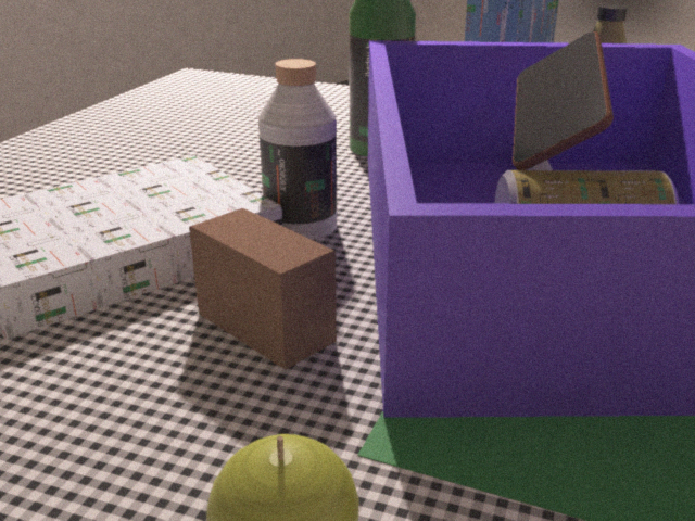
How far away does the book at column 90, row 240 sit from the point where this was shot? 50.4 cm
What's the depth to the box at column 265, row 286? 41.5 cm
depth from camera for the bottle at column 300, row 151 54.8 cm
From the camera, how far is the spot at column 49, row 174? 71.0 cm
Pick the farther one: the phone at column 561, row 102 or the spot at column 424, row 396. the phone at column 561, row 102
distance camera the spot at column 261, row 348 44.2 cm
Can you tell me which is farther away, the spot at column 17, row 280 or the spot at column 431, row 466? the spot at column 17, row 280
